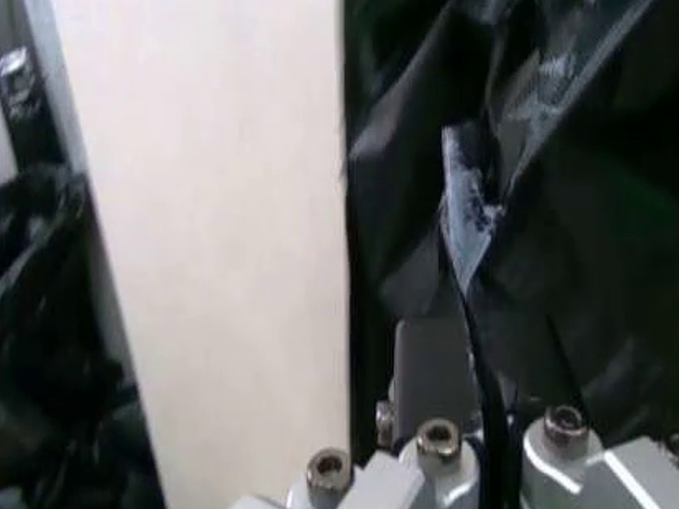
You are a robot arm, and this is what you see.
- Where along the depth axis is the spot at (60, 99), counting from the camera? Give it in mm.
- I'd say 1256 millimetres.
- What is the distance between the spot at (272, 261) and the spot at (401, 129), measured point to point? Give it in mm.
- ~259 millimetres
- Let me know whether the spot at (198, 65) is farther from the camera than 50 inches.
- no
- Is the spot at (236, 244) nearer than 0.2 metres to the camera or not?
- no
